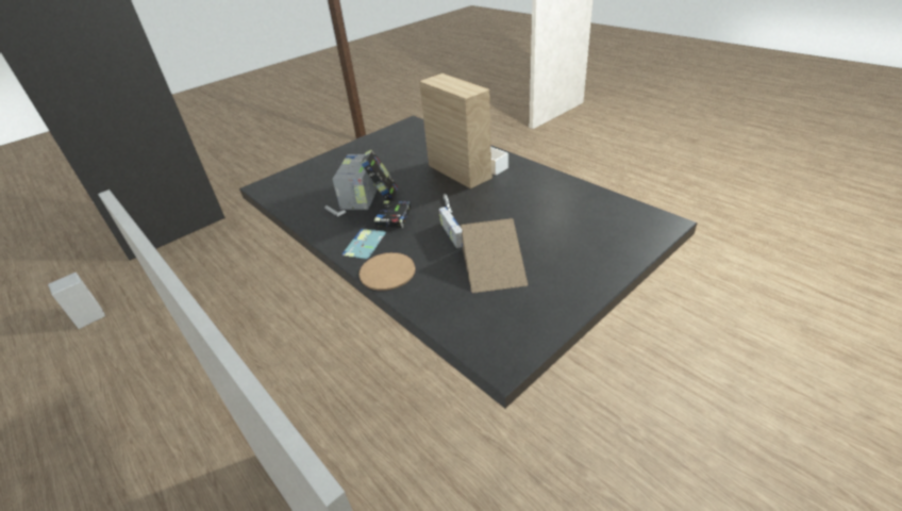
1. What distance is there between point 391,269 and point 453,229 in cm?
13.7 centimeters
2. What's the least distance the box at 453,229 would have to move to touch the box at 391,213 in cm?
7.5 centimeters
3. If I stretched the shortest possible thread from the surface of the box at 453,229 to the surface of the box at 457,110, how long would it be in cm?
13.2 centimeters
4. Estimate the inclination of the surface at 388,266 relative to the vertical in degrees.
90°
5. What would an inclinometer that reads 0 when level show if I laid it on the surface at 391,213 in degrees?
0°
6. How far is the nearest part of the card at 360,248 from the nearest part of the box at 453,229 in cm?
11.3 centimeters
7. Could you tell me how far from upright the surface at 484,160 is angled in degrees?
0°
